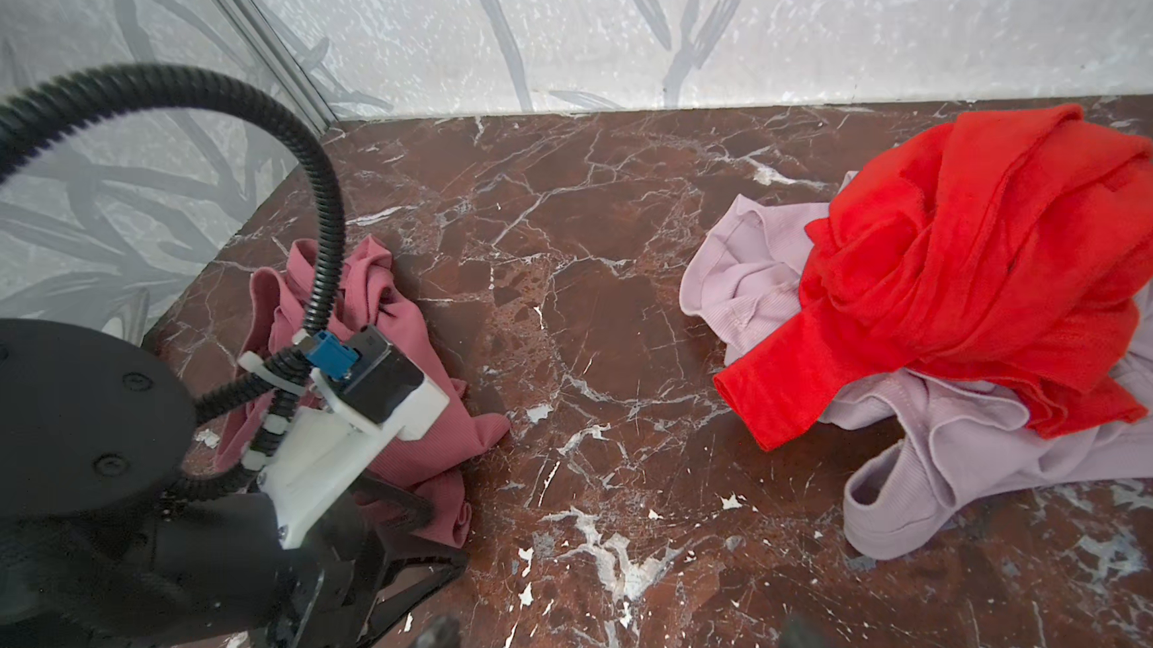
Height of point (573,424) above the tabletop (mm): 0
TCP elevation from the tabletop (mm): 187
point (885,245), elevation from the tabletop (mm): 88
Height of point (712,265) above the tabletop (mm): 18
